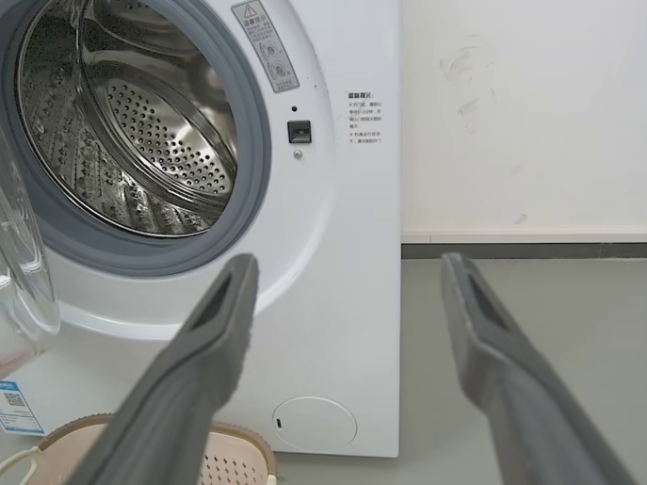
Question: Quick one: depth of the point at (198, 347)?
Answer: ~8.5 cm

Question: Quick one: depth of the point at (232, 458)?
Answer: ~57.2 cm

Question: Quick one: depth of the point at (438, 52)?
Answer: ~93.2 cm

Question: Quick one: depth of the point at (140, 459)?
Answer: ~6.6 cm

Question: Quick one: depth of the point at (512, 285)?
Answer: ~102.9 cm

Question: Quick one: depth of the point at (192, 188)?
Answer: ~90.5 cm

